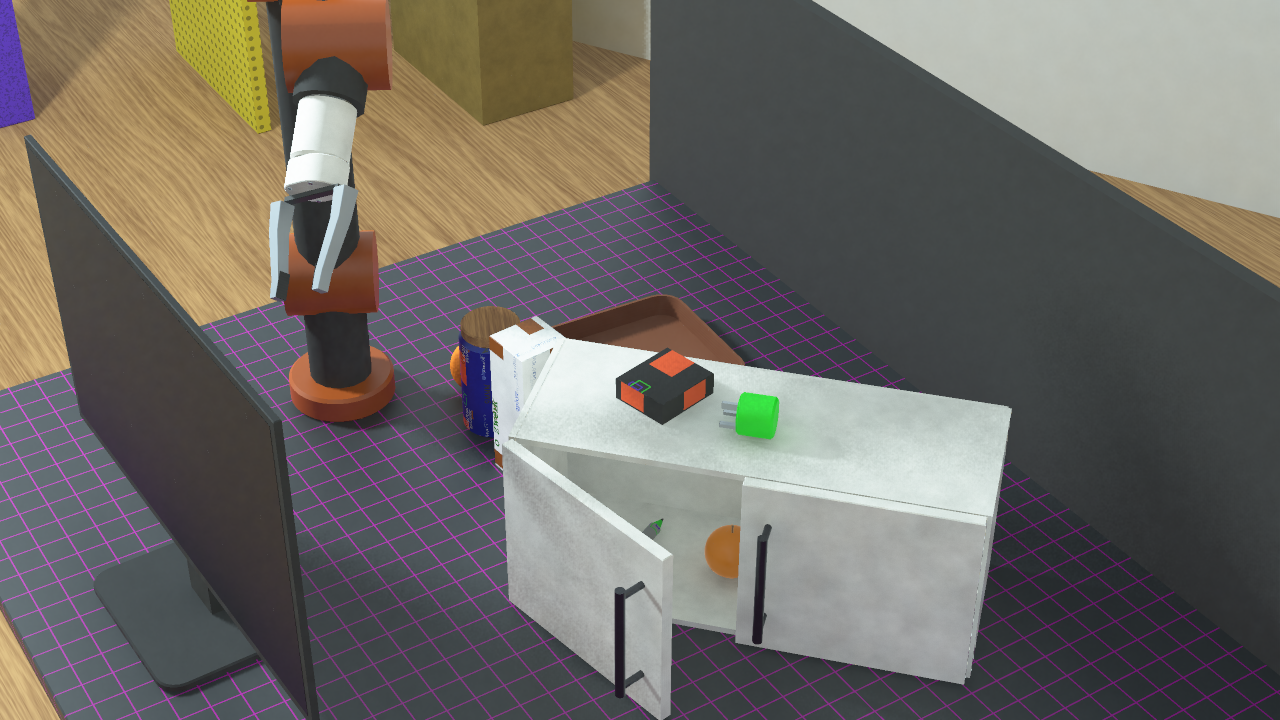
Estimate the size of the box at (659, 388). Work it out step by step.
Physical span ≈ 8.7 cm
Edges: (631, 406), (697, 365)
Span in the image = √((697 − 631)² + (406 − 365)²) = 78 px
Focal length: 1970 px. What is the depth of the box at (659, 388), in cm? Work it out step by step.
Distance from the camera = focal length × physical span ÷ span in the image = 1970 × 8.7 ÷ 78 = 219.7 cm
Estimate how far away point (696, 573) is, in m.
2.220
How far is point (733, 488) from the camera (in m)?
2.274
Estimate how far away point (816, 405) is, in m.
2.117
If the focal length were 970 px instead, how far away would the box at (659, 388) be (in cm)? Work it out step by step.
Distance from the camera = focal length × physical span ÷ span in the image = 970 × 8.7 ÷ 78 = 108.2 cm
